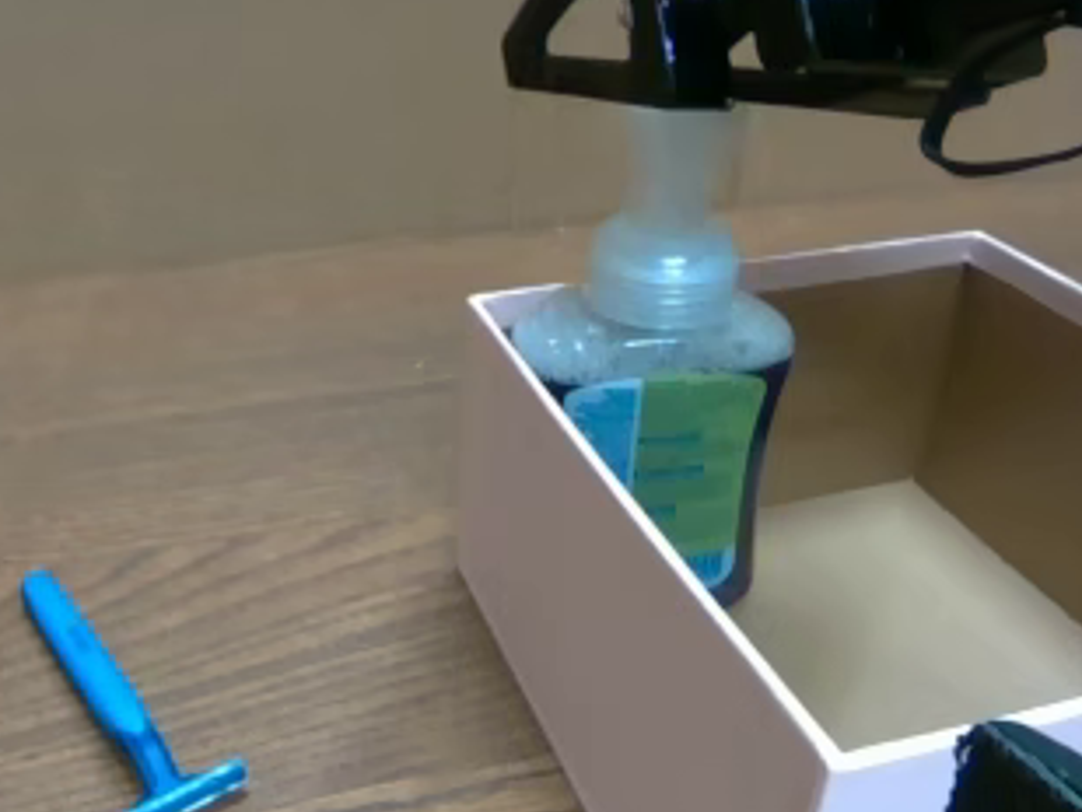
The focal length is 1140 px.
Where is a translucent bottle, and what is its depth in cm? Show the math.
Position in the image: (656, 348)
Edges: (518, 322), (787, 369)
Span in pixels = √((787 − 518)² + (369 − 322)²) = 273 px
Real span ≈ 7.7 cm
Distance = focal length × real span ÷ span in pixels = 1140 × 7.7 ÷ 273 = 32.2 cm
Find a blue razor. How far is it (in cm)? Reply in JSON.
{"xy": [180, 792], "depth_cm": 29.5}
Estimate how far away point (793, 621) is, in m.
0.364
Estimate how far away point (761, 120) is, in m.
0.665
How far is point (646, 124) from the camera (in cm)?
29.4
